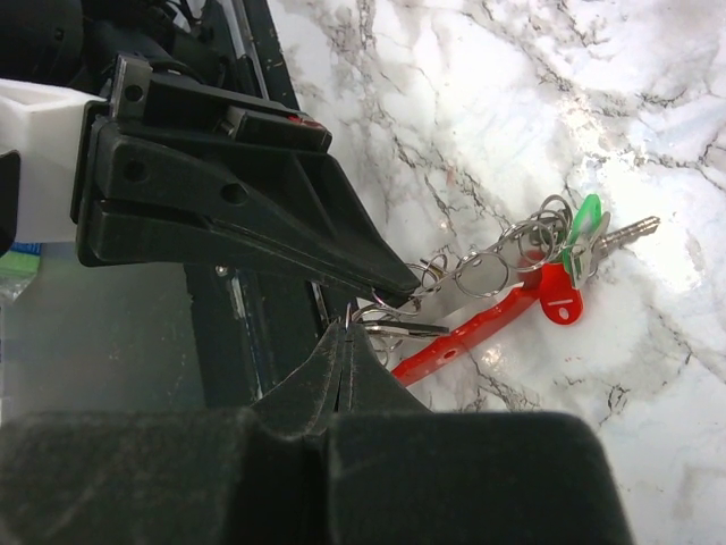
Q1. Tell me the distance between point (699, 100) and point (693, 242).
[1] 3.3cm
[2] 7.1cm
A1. 2

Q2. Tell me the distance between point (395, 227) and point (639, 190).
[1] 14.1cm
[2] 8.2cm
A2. 1

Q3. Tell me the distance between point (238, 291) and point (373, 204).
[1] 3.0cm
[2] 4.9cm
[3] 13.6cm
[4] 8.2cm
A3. 3

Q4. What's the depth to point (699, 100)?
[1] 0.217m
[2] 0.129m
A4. 1

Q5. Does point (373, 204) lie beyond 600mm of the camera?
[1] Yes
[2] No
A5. 2

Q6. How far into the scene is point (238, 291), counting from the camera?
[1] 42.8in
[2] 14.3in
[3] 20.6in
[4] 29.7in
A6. 2

